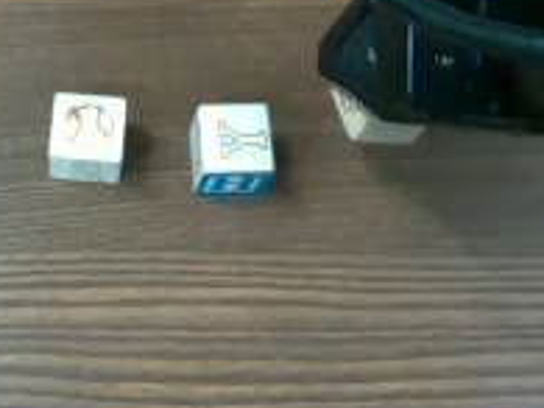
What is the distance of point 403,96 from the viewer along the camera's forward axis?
0.957 ft

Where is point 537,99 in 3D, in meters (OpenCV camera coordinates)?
(0.081, -0.033, 0.301)

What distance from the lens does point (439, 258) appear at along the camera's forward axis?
16.25 inches

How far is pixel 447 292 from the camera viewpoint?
0.409 m

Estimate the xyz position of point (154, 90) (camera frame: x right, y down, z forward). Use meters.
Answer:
(-0.054, -0.052, 0.409)

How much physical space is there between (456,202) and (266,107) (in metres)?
0.093

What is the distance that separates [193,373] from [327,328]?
0.060 metres

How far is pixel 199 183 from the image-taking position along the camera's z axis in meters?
0.385

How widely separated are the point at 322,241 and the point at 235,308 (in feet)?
0.159

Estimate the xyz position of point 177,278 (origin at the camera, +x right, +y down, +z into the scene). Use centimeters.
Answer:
(-4.1, 3.1, 38.7)

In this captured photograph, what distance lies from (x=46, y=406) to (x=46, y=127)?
121 mm

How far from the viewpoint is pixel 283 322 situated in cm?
39.1

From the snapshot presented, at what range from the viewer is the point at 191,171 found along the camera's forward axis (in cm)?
40.1

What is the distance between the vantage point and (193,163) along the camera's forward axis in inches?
15.30

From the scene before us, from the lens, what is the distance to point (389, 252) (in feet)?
1.342

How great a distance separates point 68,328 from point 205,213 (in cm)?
7.7

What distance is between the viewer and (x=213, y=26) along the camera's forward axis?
42.4 cm

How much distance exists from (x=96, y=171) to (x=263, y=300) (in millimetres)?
89
